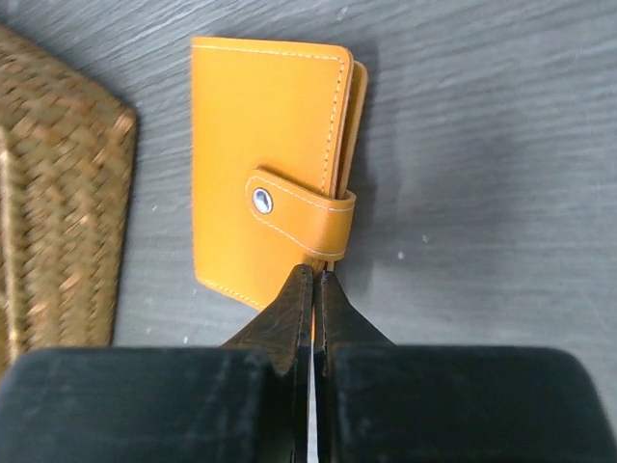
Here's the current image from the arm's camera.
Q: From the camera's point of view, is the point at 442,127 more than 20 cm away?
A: no
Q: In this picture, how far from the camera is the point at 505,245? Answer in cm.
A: 13.2 cm
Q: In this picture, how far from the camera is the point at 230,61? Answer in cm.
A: 14.6 cm
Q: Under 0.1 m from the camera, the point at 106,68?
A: no
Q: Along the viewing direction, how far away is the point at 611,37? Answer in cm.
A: 10.3 cm
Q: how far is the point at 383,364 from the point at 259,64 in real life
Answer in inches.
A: 5.0 in
